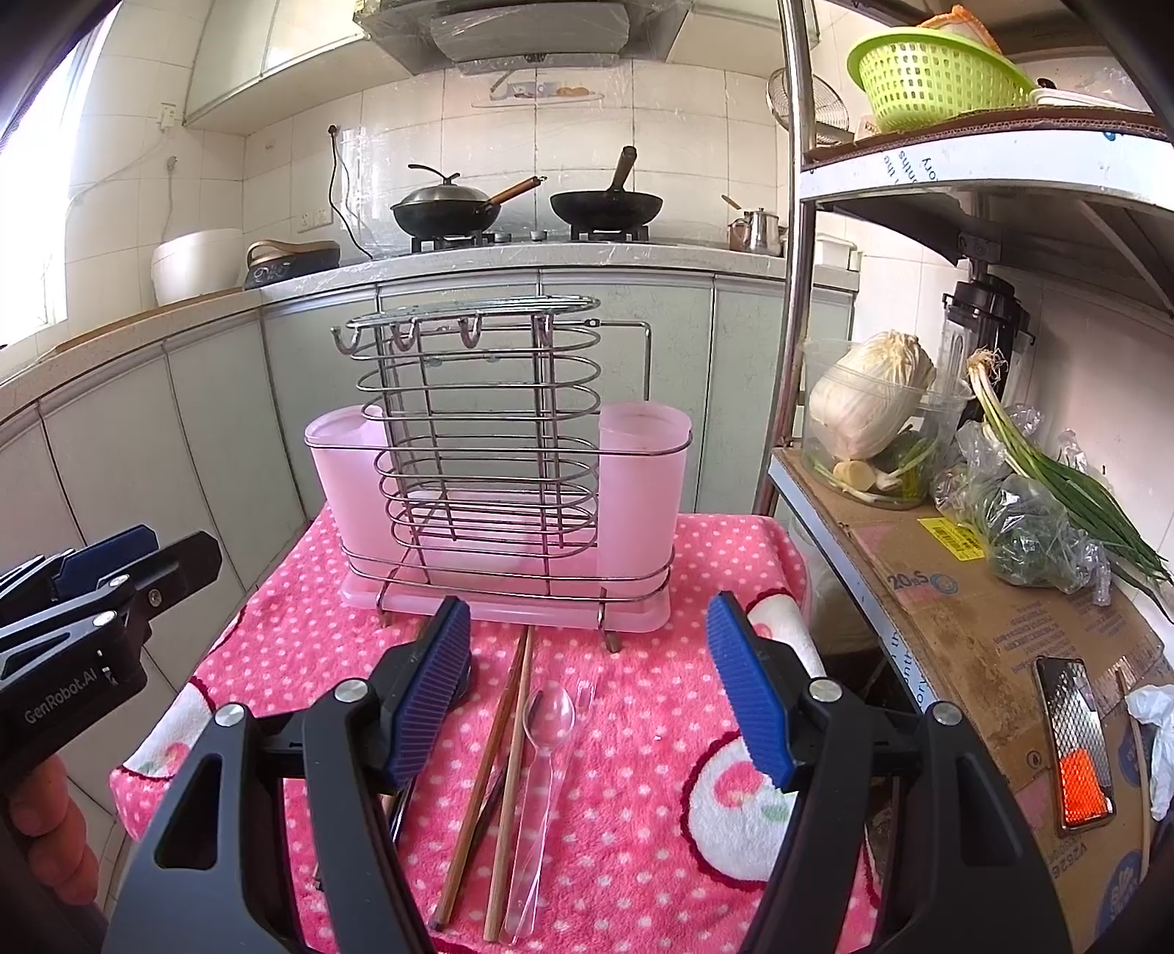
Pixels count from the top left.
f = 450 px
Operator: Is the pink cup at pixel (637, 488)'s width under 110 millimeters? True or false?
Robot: true
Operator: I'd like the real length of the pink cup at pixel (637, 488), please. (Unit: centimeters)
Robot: It's 13.4 centimeters long.
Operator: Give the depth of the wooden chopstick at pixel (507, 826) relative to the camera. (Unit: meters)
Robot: Looks like 0.196 meters.
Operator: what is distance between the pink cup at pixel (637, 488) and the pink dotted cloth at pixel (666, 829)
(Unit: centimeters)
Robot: It's about 20.8 centimeters.
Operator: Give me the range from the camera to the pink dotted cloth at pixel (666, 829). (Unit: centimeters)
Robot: Somewhere near 19.8 centimeters.
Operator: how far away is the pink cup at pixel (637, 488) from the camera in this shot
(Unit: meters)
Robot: Close to 0.275 meters.
